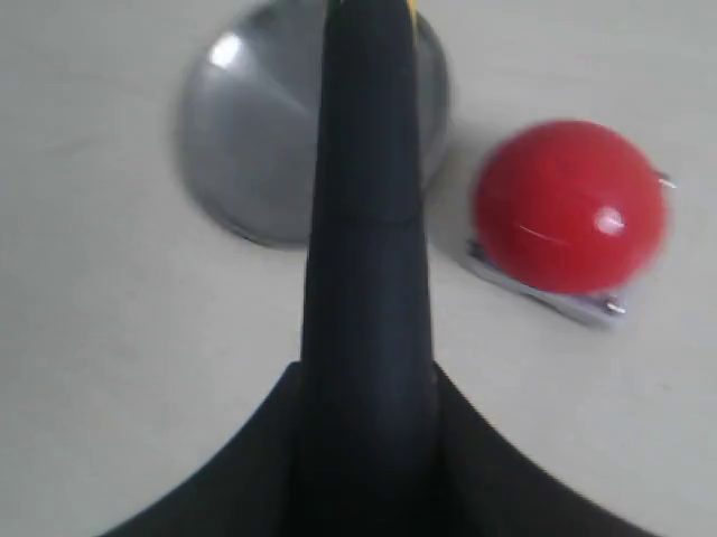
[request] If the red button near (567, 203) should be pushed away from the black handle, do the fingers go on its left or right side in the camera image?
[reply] left
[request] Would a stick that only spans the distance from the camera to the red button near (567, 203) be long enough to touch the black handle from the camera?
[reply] yes
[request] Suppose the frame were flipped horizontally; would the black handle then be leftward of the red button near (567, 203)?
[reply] no
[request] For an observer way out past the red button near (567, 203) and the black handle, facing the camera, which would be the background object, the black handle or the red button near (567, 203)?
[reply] the black handle
